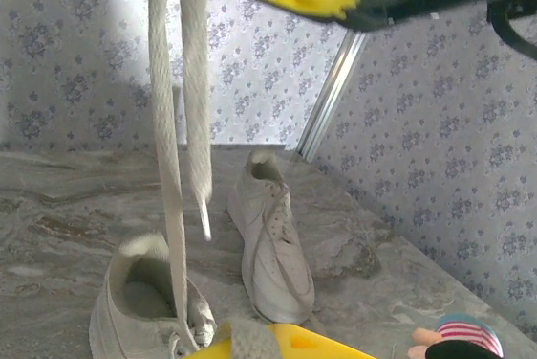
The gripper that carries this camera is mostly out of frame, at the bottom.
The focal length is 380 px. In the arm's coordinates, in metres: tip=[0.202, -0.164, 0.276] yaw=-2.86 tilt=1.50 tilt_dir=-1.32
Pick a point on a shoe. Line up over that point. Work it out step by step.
Shoe: at (276, 275)
Where the gripper would land: below the image
Offset right in the image ≈ 0.088 m
Offset up in the image ≈ 0.292 m
Image right, in the arm's axes = (cos(yaw), sin(yaw)) = (cos(-2.86), sin(-2.86)) = (-0.961, -0.278)
Image up, in the arm's axes = (-sin(yaw), cos(yaw)) = (0.278, -0.961)
Move = offset right × image right + offset up × image up = 0.088 × (-0.961, -0.278) + 0.292 × (0.278, -0.961) = (-0.003, -0.305) m
Goal = tip + move = (0.202, -0.164) + (-0.003, -0.305) = (0.199, -0.469) m
Length of the move = √((-0.003)² + (-0.305)²) = 0.305 m
Lined up before the move (within 0.02 m)? 0.305 ≥ 0.02, so no
